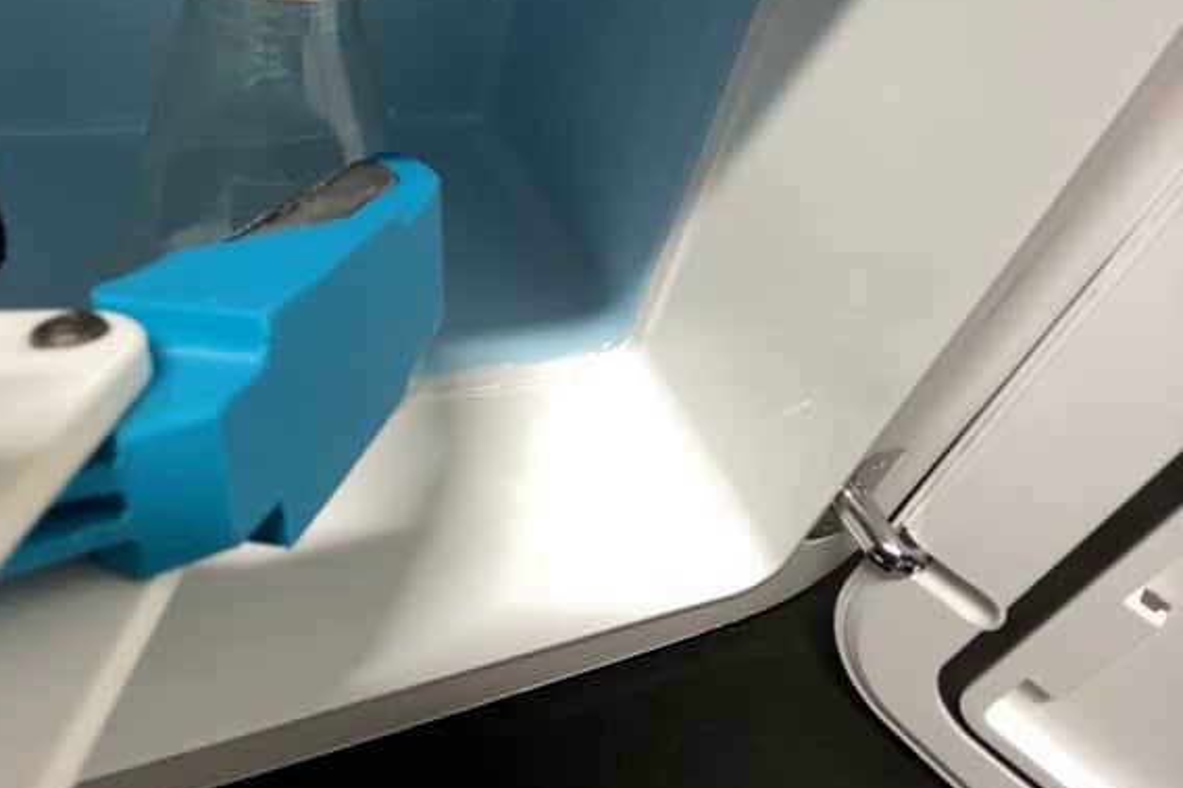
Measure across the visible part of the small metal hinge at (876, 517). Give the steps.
Actual span ≈ 2.5 cm
Opposite edges: (862, 463), (893, 576)
Span in the image = sqrt((893 - 862)^2 + (576 - 463)^2) = 117 px
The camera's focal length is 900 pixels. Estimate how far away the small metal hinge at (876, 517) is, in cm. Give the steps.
Depth = focal length * actual span / span in the image = 900 * 2.5 / 117 = 19.2 cm
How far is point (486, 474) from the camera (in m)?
0.23
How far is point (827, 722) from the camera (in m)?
0.23
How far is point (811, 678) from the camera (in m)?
0.23
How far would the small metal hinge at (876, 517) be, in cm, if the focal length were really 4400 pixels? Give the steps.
Depth = focal length * actual span / span in the image = 4400 * 2.5 / 117 = 94.0 cm
